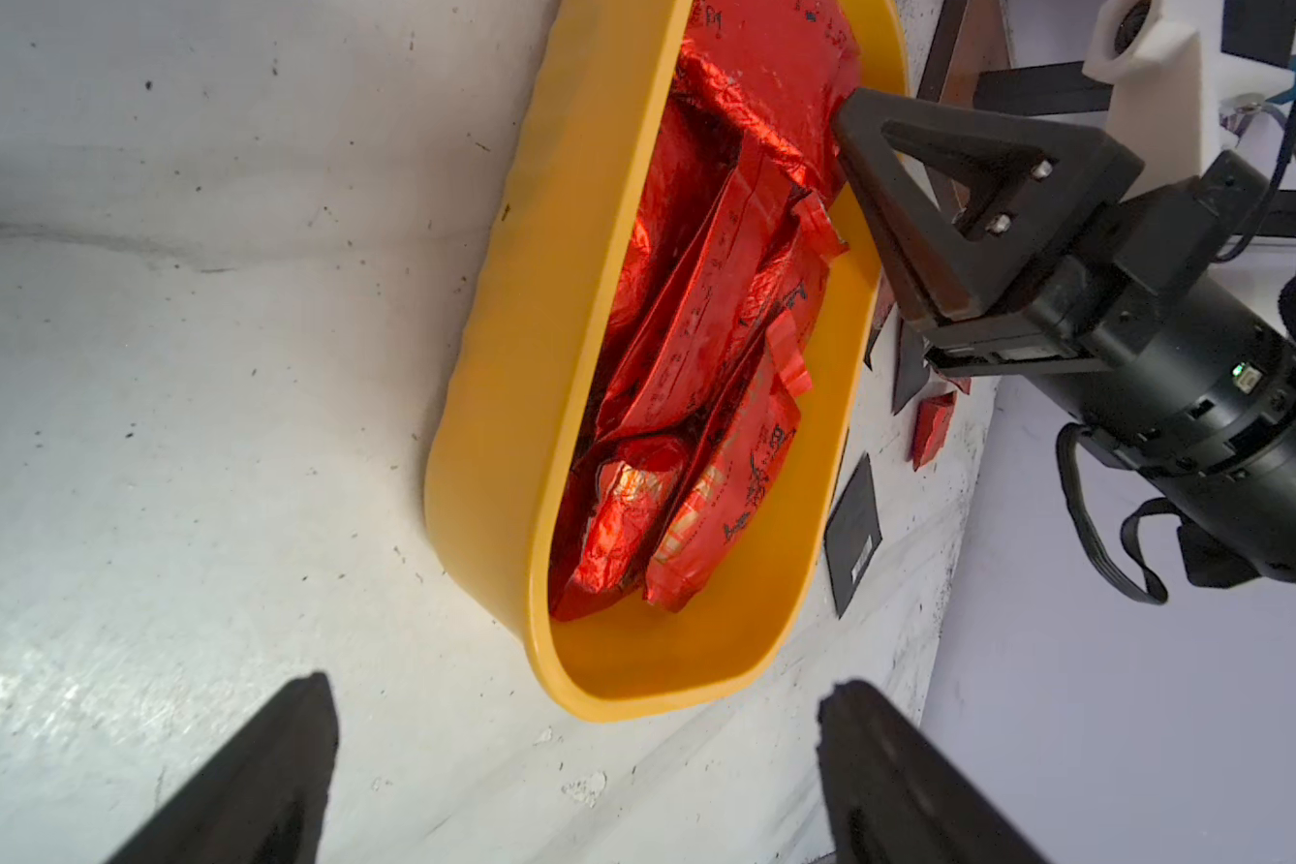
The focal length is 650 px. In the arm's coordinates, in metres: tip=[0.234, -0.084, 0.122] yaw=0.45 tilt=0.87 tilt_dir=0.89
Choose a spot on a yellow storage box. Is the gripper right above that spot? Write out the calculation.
Yellow storage box: at (579, 177)
Where the gripper would land: (277, 515)
Offset right in the picture ≈ 0.063 m
Offset up in the picture ≈ 0.080 m
Picture right, in the arm's axes = (cos(yaw), sin(yaw)) = (cos(0.45), sin(0.45)) = (0.900, 0.435)
Picture up, in the arm's axes = (-sin(yaw), cos(yaw)) = (-0.435, 0.900)
Move = offset right × picture right + offset up × picture up = 0.063 × (0.900, 0.435) + 0.080 × (-0.435, 0.900) = (0.022, 0.099) m
Target = tip + move = (0.234, -0.084) + (0.022, 0.099) = (0.256, 0.015) m
Distance to move = √(0.022² + 0.099²) = 0.101 m
Lined up (within 0.02 m)? 0.101 ≥ 0.02, so no
